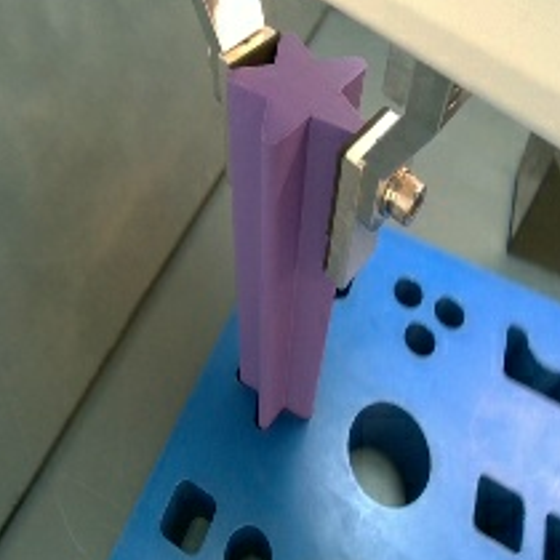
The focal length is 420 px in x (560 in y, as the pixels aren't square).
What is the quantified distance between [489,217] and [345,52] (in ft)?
0.738

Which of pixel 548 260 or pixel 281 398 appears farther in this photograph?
pixel 548 260

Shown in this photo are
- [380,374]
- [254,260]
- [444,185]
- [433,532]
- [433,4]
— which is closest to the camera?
[433,4]

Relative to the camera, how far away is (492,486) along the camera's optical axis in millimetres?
215

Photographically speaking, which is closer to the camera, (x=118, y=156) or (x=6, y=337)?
(x=6, y=337)

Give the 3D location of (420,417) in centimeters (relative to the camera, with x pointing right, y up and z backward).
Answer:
(7.6, -5.6, -22.6)

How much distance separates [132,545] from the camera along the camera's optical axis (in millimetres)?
192

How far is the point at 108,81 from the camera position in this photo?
0.307 m

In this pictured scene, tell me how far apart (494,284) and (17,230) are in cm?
30.1

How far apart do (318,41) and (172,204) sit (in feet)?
0.869

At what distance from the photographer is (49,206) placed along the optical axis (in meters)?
0.268

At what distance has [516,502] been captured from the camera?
21.1cm

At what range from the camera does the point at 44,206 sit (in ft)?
0.871

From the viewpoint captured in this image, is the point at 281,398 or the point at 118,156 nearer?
the point at 281,398

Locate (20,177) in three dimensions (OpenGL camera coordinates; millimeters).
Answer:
(-163, 48, -257)

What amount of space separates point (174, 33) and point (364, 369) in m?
0.268

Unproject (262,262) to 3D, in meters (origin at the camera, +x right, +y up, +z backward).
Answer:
(-0.006, 0.004, -0.142)

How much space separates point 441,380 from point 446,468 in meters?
0.039

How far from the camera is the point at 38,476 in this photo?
0.255 metres

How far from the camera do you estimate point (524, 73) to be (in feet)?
0.214

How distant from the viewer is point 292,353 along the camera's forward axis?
18.9 centimetres

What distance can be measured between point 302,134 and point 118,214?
0.722ft

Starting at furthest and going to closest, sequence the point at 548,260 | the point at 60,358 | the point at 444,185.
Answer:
the point at 444,185
the point at 548,260
the point at 60,358
